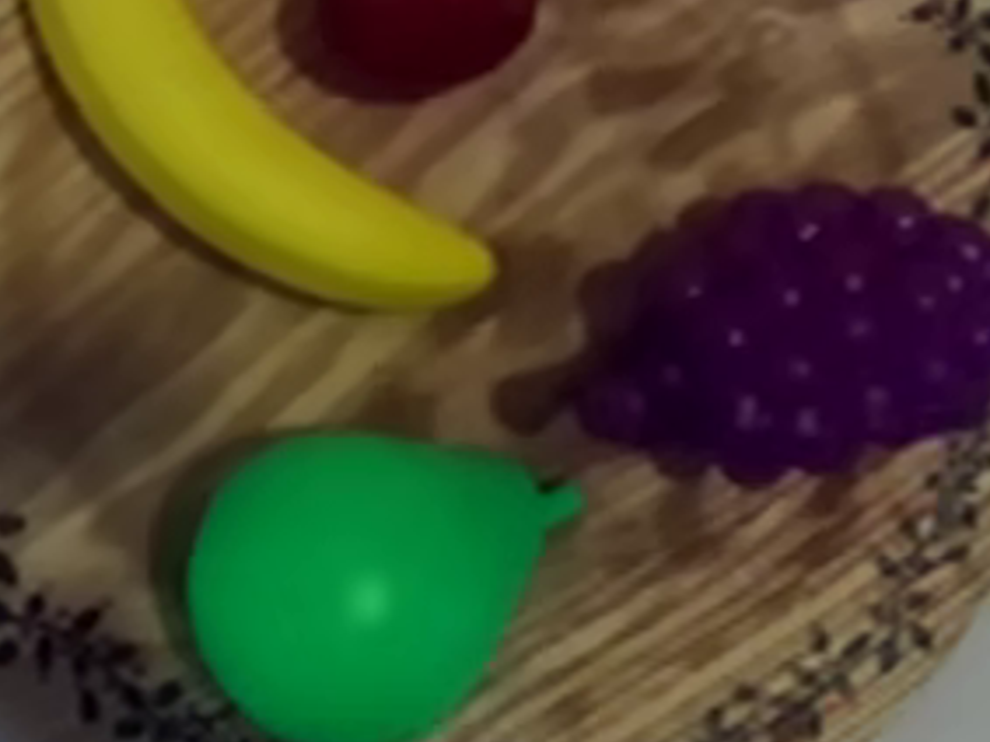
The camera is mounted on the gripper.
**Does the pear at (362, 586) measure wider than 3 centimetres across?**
Yep

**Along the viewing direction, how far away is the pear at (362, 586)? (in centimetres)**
About 28.0 centimetres.

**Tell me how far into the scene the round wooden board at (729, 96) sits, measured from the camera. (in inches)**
The round wooden board at (729, 96) sits about 13.4 inches away.

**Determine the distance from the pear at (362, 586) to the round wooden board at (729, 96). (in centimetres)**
Around 16.9 centimetres, point to point.

